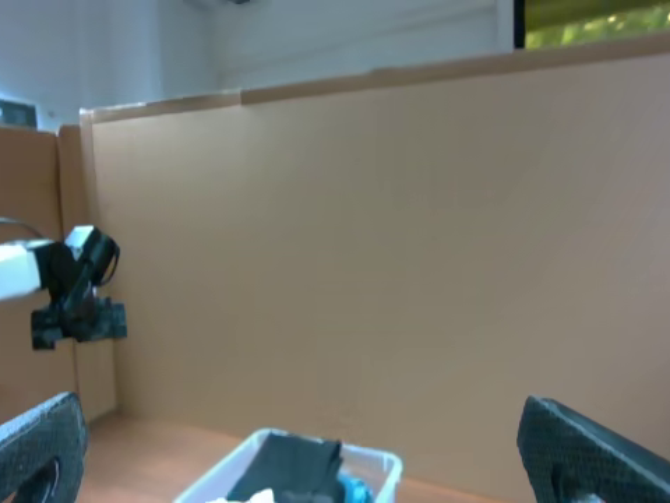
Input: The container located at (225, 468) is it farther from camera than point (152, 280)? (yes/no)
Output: No.
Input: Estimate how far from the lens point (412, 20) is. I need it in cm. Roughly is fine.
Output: It's about 353cm away.
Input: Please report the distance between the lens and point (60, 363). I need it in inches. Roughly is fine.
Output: 45in, roughly.
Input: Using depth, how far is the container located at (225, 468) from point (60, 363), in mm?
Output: About 673mm, straight-line.
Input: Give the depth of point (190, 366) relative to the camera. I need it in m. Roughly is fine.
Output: About 1.12m.
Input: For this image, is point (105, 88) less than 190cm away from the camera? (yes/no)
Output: No.
